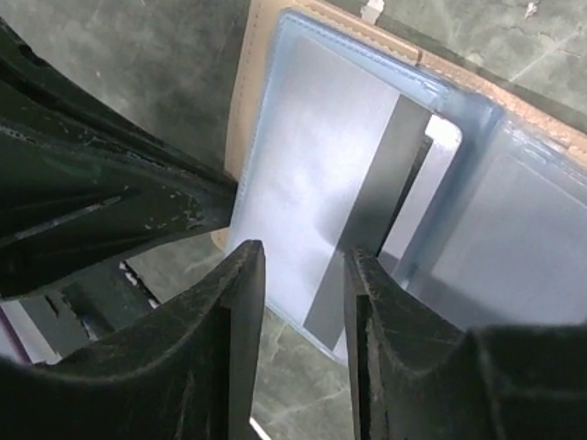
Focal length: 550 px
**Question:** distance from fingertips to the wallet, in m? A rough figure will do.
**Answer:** It's 0.03 metres.

